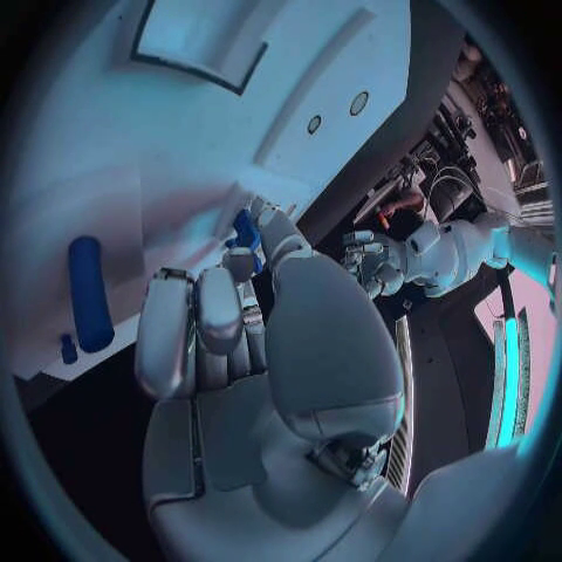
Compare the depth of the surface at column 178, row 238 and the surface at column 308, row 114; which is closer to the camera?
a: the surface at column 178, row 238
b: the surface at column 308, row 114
b
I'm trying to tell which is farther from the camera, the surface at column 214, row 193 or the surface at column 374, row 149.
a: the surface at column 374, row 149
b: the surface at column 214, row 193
a
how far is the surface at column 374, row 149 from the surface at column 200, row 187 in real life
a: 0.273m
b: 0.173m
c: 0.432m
a
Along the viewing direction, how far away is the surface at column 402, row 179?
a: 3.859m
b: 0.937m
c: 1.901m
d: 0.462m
b
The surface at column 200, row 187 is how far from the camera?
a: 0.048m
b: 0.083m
b
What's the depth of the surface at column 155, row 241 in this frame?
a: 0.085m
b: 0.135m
a
